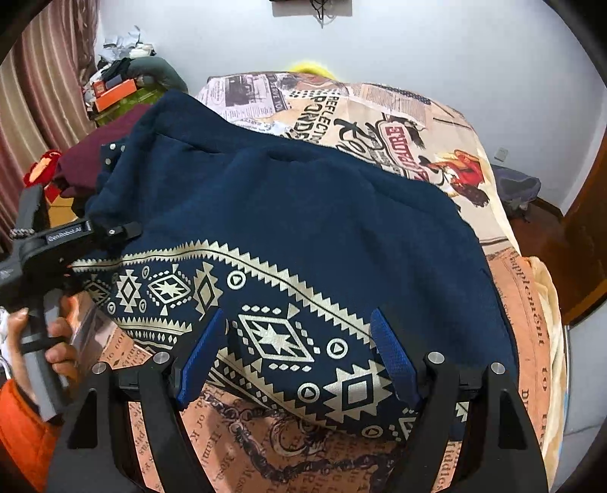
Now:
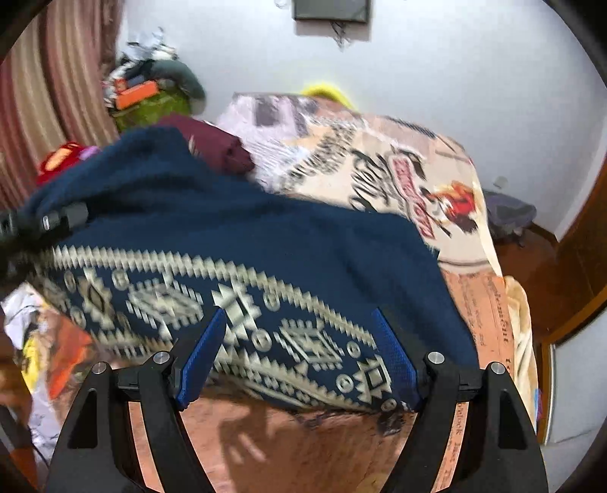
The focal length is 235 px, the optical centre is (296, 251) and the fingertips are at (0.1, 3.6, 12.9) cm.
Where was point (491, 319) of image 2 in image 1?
[522, 312]
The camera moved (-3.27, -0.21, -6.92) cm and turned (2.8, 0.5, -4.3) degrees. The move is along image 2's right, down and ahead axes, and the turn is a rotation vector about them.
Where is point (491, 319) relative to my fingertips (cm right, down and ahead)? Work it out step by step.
Match in image 1: (522, 312)
Lens distortion: too large to triangulate
Depth by eye ≈ 20.5 cm
Right of the camera ≈ 24.1 cm
Down from the camera ≈ 8.4 cm
From the fingertips = (right, down, depth) − fingertips = (24.1, 8.4, 20.5) − (0.1, 3.6, 12.9) = (24.0, 4.8, 7.6) cm
Is that point where the fingertips would close? no
